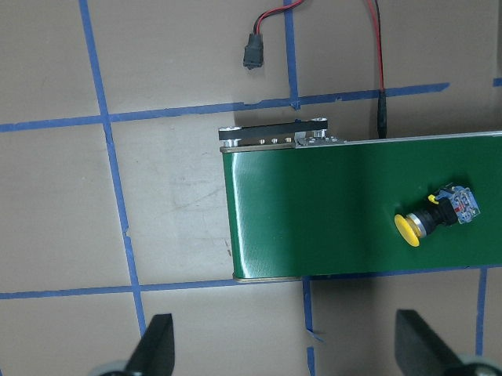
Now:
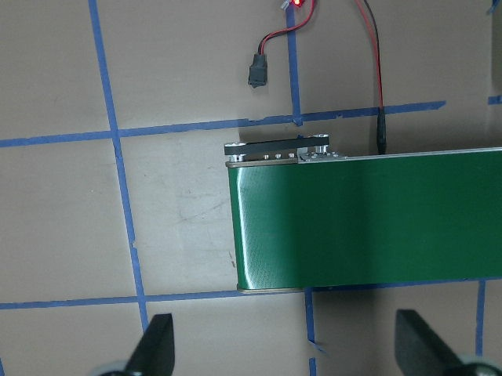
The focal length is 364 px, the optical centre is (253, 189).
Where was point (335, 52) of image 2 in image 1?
[334, 31]
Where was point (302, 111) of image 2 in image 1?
[300, 94]
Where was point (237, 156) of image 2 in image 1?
[232, 141]
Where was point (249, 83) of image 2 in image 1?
[245, 64]
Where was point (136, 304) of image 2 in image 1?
[131, 293]
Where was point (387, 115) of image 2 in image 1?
[388, 98]
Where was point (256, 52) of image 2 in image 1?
[252, 32]
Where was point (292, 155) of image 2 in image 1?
[289, 140]
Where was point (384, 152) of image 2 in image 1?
[385, 136]
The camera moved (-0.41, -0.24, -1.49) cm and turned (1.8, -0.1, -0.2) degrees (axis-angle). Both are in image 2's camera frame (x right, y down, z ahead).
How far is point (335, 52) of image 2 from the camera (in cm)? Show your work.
Same point in image 1: (334, 31)
Lens distortion: small
Corrected for the turn = (334, 31) rotated by (-1.8, 0.1, 0.2) degrees = (334, 45)
Parallax in y = 45 − 52 = -7 px, too small to triangulate
Depth ≈ 44.6 cm
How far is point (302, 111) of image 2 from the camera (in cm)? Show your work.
Same point in image 1: (300, 94)
Lens distortion: small
Corrected for the turn = (300, 94) rotated by (-1.8, 0.1, 0.2) degrees = (301, 106)
Parallax in y = 106 − 111 = -5 px, too small to triangulate
Depth ≈ 46.2 cm
